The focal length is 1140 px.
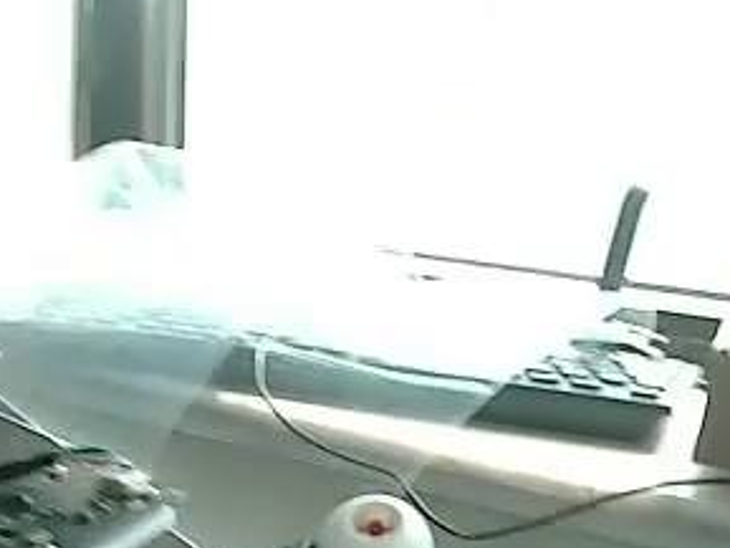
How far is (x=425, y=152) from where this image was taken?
3.273 ft

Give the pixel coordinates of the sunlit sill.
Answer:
(637, 460)

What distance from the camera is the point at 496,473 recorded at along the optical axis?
54.4 centimetres

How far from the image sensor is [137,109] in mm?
1042

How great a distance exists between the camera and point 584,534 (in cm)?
51.5

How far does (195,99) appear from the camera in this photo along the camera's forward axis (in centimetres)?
109.3

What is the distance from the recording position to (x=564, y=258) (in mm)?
951
